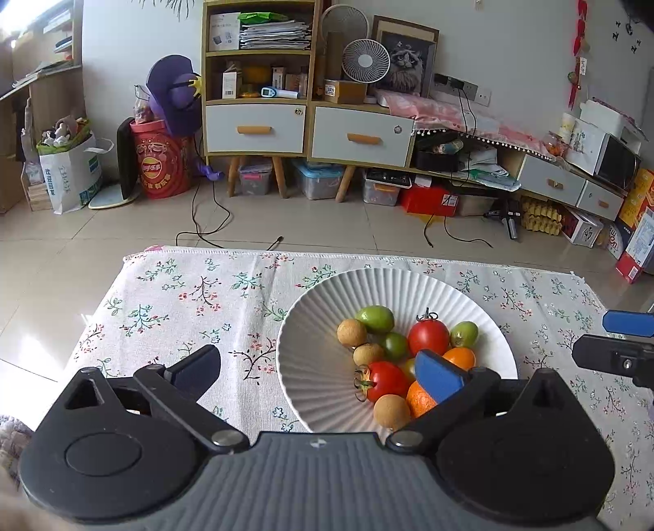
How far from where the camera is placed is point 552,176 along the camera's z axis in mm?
1036

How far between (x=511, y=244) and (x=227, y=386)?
4.219 ft

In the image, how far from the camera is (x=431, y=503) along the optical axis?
0.133 feet

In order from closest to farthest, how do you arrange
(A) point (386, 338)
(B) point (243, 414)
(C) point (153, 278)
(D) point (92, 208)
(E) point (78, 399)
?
(E) point (78, 399)
(B) point (243, 414)
(A) point (386, 338)
(C) point (153, 278)
(D) point (92, 208)

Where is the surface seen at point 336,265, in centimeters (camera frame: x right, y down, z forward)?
(2.3, -1.8, 37.6)

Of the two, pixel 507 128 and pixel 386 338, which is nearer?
pixel 386 338

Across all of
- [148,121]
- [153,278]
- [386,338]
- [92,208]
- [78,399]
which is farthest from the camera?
[92,208]

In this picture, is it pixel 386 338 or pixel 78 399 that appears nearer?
pixel 78 399

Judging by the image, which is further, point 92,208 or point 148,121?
point 92,208

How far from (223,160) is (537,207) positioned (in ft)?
4.82

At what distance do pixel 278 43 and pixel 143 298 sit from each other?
91.6 centimetres

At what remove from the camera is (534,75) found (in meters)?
0.95

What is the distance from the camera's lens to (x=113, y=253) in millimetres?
874

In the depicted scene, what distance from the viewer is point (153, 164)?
1.05 meters

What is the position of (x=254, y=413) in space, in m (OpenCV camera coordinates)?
(-0.052, 0.108, 0.226)

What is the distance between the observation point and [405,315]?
0.29m

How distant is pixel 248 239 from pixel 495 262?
89.9 cm

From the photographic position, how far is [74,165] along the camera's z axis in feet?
3.10

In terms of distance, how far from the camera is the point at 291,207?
1.15 m

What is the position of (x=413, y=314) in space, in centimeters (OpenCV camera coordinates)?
(9.6, 3.5, 29.4)

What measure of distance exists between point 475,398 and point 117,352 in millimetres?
304

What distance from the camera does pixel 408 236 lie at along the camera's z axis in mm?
1072

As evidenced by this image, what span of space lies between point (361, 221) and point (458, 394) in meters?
1.08
